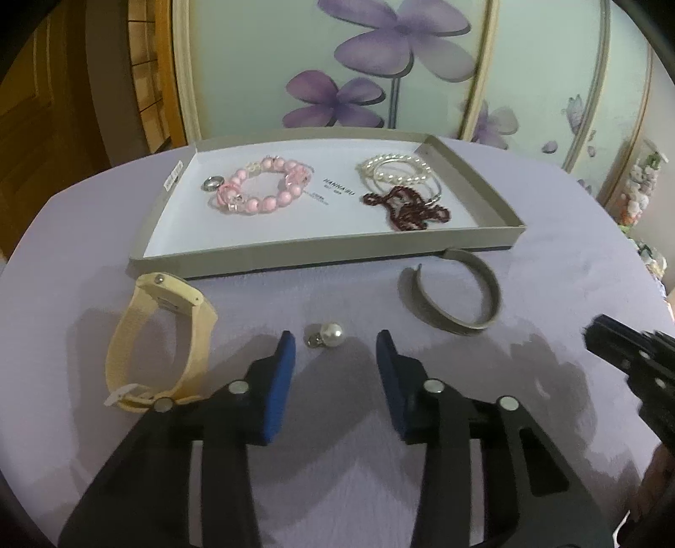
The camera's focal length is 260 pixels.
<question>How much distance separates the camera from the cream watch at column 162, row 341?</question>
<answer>4.8 in</answer>
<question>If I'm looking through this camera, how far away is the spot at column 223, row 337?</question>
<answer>5.1 in</answer>
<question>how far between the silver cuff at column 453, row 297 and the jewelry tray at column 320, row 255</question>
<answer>3.5 in</answer>
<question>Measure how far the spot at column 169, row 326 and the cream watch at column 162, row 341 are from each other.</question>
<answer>0.4 in</answer>
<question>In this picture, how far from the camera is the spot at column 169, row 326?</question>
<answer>5.1 in</answer>
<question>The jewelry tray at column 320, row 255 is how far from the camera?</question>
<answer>6.1 in</answer>
